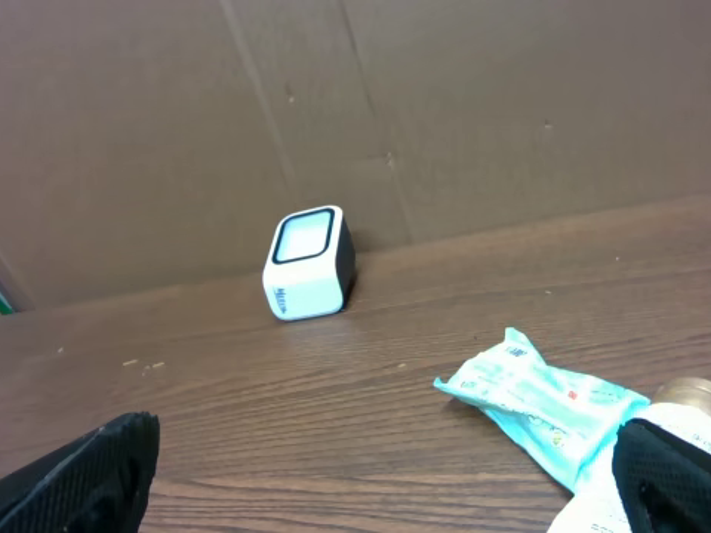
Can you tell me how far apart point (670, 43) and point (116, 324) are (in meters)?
0.78

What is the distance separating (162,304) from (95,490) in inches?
27.76

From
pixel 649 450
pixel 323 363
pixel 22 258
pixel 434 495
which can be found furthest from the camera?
pixel 22 258

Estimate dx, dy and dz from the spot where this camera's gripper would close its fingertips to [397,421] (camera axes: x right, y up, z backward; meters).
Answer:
(0.027, -0.082, -0.267)

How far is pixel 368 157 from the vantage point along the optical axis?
0.62 m

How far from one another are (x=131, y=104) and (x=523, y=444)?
66.6cm

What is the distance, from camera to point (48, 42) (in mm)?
679

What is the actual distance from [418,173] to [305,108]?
0.17m

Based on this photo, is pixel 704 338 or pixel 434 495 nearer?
pixel 434 495

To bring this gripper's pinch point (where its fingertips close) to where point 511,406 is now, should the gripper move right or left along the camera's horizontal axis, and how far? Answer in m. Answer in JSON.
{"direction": "right", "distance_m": 0.094}

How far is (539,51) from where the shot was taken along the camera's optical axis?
50.3 centimetres

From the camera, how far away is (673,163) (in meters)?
0.52

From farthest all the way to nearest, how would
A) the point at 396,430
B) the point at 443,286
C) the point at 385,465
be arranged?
the point at 443,286 > the point at 396,430 > the point at 385,465

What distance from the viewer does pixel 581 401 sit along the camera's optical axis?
29.1 centimetres

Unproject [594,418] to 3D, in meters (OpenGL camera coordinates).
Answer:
(0.141, -0.089, -0.273)

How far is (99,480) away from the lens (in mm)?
81

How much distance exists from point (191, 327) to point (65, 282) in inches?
17.41

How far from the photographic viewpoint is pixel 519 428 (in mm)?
300

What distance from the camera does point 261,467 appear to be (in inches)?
14.43

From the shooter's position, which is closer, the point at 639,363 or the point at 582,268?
the point at 639,363

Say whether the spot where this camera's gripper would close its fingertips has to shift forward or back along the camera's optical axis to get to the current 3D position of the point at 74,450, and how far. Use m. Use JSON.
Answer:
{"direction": "back", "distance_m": 0.017}

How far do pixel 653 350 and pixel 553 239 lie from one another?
218mm

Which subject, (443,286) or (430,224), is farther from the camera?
(430,224)

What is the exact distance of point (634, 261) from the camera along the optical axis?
0.45 m

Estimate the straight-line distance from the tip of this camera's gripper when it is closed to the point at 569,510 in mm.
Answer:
181

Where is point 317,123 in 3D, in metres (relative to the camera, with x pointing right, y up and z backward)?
(-0.047, 0.183, -0.618)

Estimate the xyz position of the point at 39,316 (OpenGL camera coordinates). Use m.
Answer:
(-0.555, -0.087, -0.878)
